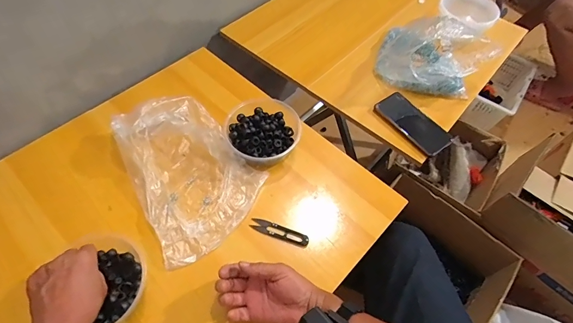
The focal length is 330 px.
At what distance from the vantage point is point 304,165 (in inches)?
25.30

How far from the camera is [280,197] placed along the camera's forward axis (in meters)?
0.61

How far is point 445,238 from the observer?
0.98 metres

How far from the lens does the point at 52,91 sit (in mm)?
644

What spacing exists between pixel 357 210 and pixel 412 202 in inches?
18.63

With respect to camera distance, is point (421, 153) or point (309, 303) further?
point (421, 153)

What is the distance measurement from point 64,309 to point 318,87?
59.1 centimetres

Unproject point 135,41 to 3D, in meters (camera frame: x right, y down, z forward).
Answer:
(-0.330, -0.262, 0.729)

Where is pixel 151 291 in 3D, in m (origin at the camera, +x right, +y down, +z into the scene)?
(-0.207, 0.200, 0.512)

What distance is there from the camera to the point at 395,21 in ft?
3.16

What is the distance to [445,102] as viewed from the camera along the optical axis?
745 millimetres

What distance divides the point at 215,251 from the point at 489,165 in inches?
36.33

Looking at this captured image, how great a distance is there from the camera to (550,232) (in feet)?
2.53

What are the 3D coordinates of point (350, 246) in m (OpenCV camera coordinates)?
(0.108, 0.143, 0.561)

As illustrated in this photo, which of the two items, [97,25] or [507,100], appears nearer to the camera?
[97,25]

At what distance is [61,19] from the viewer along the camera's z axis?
603 millimetres

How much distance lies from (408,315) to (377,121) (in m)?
0.37

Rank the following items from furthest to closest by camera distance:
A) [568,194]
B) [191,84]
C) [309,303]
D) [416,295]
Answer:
[568,194] > [191,84] > [416,295] > [309,303]

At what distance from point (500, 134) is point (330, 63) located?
0.92m

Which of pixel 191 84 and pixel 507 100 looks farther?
pixel 507 100

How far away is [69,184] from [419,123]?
2.314 feet

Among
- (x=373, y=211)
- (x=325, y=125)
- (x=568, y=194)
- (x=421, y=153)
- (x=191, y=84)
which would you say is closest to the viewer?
(x=373, y=211)

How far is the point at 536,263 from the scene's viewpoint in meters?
0.85
